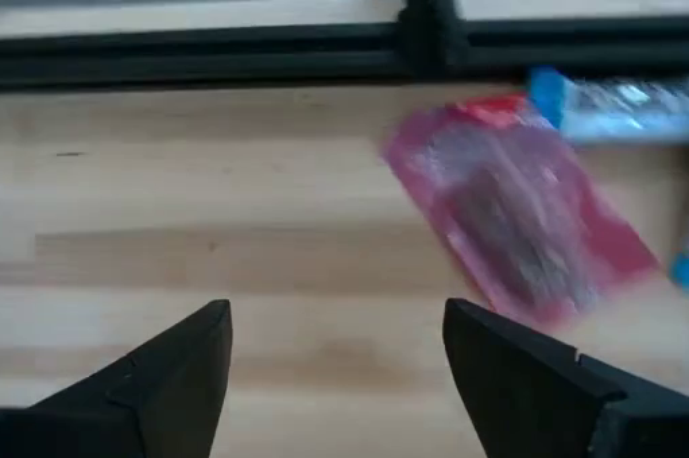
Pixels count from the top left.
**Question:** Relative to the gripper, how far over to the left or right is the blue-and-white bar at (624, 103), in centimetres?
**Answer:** 12.4 cm to the right

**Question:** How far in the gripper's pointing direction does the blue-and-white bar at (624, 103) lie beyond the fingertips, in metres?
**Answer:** 0.094 m

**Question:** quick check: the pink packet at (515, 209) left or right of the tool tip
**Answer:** Right

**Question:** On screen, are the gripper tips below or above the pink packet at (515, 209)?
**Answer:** Below

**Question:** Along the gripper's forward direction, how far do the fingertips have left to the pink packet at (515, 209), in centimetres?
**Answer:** 8.5 cm

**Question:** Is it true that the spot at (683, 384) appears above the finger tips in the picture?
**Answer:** No

